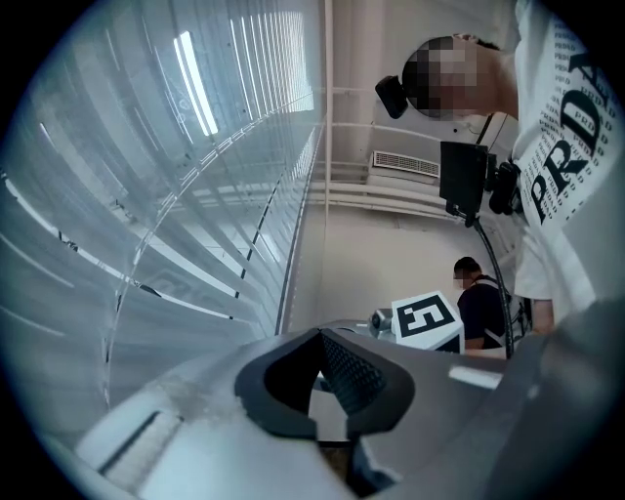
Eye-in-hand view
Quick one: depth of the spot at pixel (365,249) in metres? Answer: 1.63 m.
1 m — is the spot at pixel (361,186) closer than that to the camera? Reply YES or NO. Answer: NO.
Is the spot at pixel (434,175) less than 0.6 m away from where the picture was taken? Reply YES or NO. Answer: NO.
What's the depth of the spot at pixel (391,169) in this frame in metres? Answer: 1.44 m.
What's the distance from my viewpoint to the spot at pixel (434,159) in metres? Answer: 1.47 m.
